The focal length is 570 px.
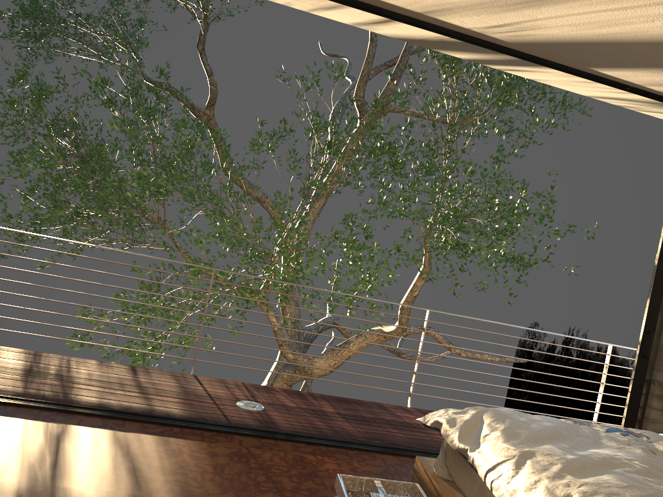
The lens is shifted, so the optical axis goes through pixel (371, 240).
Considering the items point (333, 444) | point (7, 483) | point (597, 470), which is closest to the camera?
point (597, 470)

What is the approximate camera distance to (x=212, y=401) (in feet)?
11.7

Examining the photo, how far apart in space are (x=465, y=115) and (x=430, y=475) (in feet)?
18.9

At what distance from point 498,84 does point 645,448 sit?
5.42m

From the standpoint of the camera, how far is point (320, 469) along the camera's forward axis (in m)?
2.91

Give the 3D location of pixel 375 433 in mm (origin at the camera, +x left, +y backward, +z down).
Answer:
(-26, -3623, 1224)

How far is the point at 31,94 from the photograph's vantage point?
7.96 metres

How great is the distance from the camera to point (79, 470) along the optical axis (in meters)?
2.38

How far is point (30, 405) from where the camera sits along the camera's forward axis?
290 centimetres

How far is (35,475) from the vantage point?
7.45ft

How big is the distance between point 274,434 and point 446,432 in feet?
4.08

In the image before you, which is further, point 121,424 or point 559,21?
point 121,424

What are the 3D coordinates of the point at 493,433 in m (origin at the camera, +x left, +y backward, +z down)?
(-0.48, -2.23, 0.76)

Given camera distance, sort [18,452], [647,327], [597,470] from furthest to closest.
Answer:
[647,327], [18,452], [597,470]

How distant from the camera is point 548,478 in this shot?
1.84 m

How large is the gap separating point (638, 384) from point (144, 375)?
323 cm

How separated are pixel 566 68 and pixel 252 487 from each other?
2.92 m

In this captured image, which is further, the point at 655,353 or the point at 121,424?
the point at 655,353

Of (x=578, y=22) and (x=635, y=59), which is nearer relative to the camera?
(x=578, y=22)

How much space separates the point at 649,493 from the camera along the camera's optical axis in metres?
1.73

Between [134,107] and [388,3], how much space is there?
24.2ft

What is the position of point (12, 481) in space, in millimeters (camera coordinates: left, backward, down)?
(1372, -2186, 925)

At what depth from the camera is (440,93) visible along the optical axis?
7528mm
